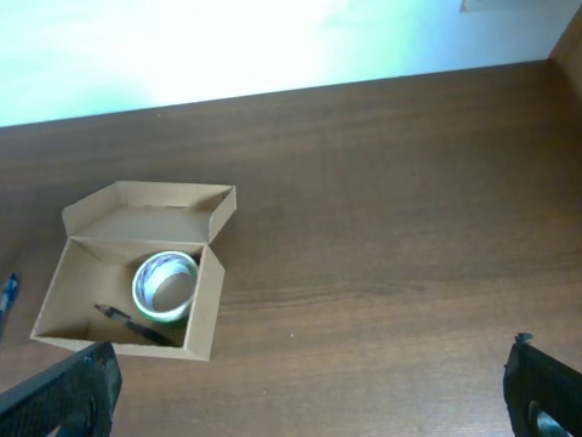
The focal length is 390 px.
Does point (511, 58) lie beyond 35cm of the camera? yes
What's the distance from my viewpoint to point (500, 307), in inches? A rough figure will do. 21in
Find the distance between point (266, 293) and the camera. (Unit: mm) 583mm
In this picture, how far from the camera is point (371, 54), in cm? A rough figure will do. 71cm
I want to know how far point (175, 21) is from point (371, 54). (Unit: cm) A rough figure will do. 34cm
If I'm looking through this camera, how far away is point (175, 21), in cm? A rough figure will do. 62cm
